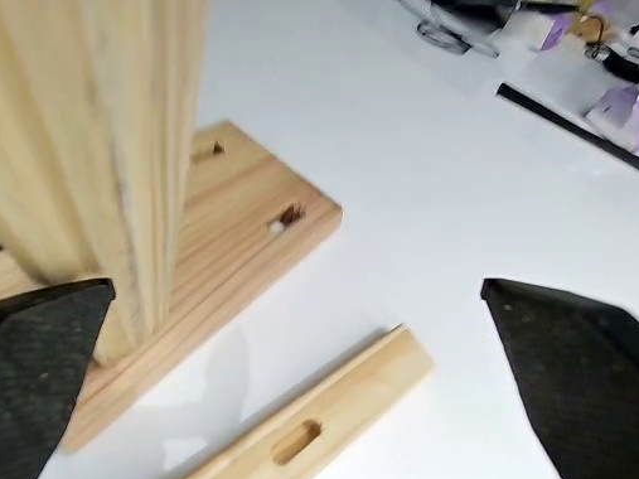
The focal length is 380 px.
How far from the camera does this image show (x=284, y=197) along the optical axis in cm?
26.8

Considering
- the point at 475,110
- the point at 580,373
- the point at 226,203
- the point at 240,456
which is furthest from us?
the point at 475,110

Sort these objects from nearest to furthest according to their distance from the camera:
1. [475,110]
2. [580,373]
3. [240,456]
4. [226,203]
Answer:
[580,373] < [240,456] < [226,203] < [475,110]

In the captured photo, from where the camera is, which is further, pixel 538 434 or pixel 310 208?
pixel 310 208

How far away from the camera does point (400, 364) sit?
215mm

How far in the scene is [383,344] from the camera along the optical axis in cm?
22.2

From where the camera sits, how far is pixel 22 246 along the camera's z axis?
0.286ft

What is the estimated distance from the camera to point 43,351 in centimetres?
7.1

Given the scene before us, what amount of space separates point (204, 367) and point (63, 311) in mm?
138

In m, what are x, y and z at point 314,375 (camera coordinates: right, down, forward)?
(-0.003, 0.078, 0.216)

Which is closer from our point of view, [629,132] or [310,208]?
[310,208]

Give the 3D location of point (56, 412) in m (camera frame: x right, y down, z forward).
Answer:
(-0.053, 0.035, 0.074)

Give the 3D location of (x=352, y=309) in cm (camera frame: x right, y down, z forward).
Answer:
(2.2, 4.7, 25.4)

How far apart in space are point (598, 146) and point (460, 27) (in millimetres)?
326

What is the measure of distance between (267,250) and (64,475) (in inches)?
5.80

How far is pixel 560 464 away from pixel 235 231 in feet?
0.659

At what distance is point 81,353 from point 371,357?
0.529ft

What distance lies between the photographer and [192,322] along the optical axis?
19.6cm

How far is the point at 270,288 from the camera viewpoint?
248 millimetres

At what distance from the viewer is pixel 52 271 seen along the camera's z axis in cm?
9.5

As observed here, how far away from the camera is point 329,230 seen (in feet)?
0.914

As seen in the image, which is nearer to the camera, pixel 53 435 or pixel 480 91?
pixel 53 435

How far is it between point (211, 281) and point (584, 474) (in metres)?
0.182
